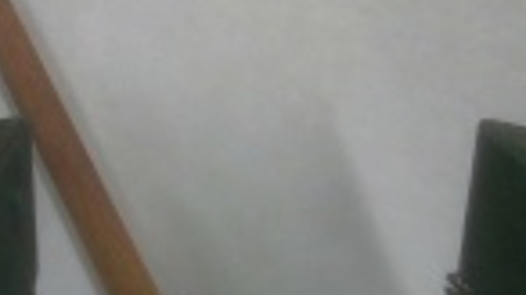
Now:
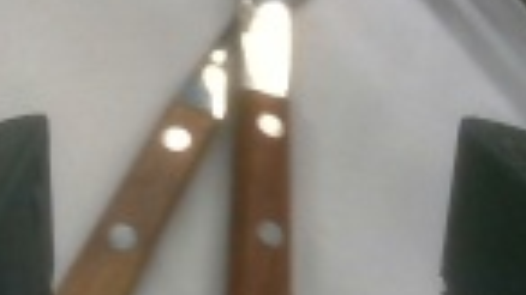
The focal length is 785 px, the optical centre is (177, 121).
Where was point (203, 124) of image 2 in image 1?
out of view
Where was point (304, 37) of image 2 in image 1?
out of view
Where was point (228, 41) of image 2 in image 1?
out of view
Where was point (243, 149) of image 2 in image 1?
out of view
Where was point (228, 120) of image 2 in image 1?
out of view
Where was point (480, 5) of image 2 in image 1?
out of view
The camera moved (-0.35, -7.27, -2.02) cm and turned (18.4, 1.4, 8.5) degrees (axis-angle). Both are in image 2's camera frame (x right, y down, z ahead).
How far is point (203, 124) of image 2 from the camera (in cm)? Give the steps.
Match in image 1: out of view, so can't triangulate
Depth ~ 18.7 cm
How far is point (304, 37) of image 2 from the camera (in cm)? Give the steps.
Match in image 1: out of view, so can't triangulate
Depth ~ 21.4 cm
